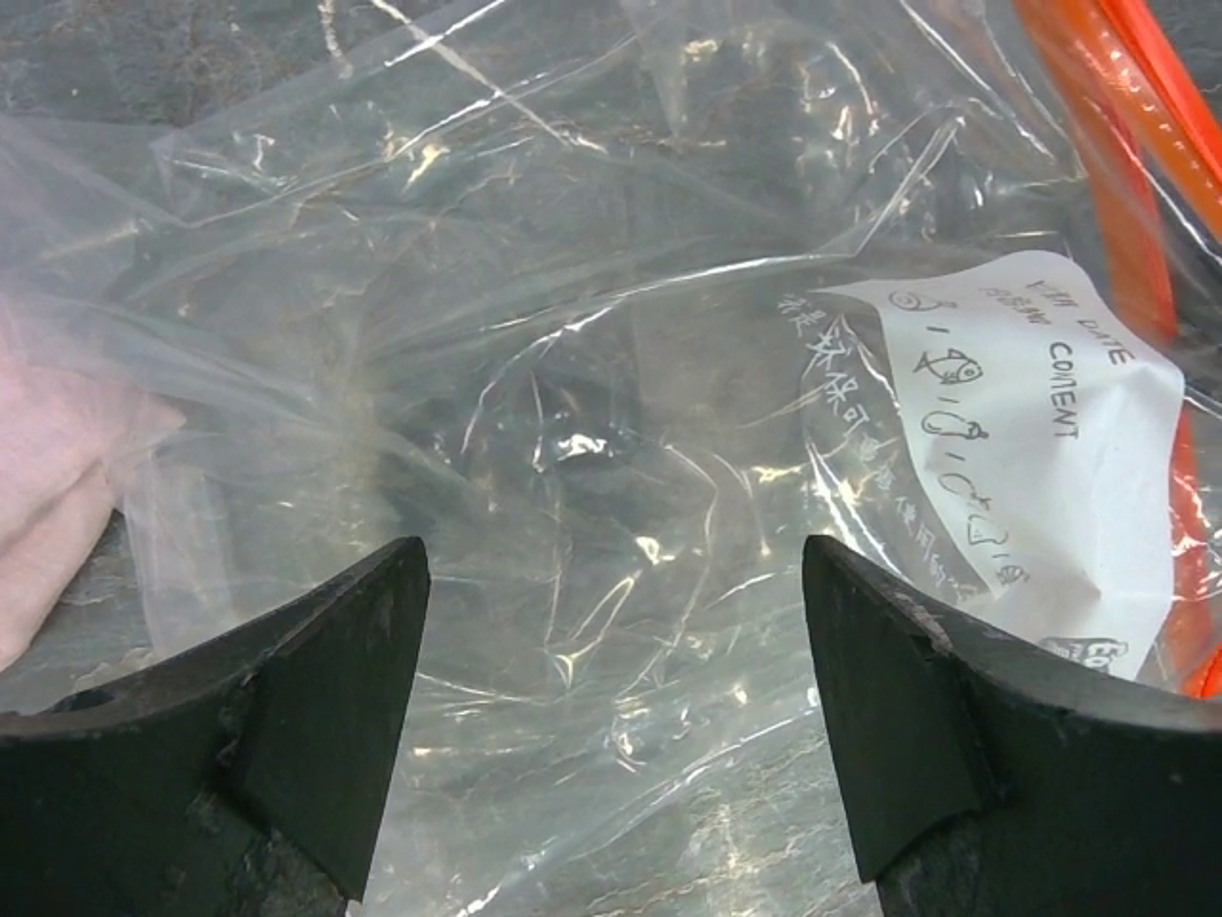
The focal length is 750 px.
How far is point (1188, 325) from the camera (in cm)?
22.1
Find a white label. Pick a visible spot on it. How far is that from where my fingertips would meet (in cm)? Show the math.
Where the fingertips would meet: pixel (610, 553), depth ≈ 14.9 cm
White label: pixel (1037, 409), depth ≈ 15.8 cm
Ahead = object depth − fingertip depth = 15.8 − 14.9 = 0.9 cm
Right of the fingertips ≈ 9.1 cm
Down from the fingertips ≈ -2.9 cm
Straight-line distance = √(ahead² + right² + down²) = √(0.9² + 9.1² + (-2.9)²) = 9.6 cm
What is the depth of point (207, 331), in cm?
17.9
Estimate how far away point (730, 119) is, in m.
0.19
